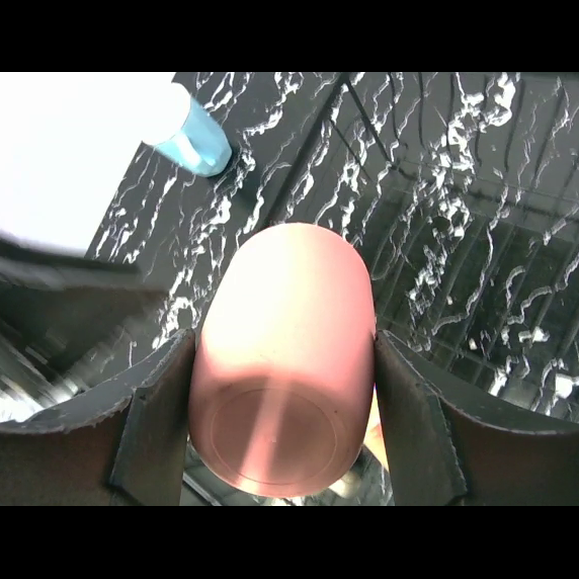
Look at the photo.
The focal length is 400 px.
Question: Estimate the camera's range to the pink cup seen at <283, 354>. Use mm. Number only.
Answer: 112

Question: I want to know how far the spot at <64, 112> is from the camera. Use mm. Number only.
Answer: 594

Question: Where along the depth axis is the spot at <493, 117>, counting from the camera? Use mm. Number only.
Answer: 423

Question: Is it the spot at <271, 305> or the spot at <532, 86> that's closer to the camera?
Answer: spot at <271, 305>

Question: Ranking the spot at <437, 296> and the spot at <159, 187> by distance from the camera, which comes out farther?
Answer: spot at <159, 187>

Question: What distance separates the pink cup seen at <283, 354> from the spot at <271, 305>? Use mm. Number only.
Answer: 22

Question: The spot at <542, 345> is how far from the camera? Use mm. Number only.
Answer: 357

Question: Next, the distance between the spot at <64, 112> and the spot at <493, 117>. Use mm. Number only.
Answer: 592

